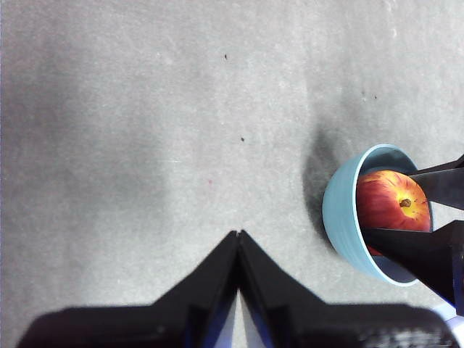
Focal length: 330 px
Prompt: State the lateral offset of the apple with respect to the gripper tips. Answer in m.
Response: right: 0.122

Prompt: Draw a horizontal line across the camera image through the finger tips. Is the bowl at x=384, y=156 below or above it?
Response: above

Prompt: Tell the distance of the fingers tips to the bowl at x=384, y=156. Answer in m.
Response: 0.225

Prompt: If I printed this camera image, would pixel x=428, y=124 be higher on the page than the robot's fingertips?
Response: yes

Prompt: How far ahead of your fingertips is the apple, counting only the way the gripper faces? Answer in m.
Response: 0.136

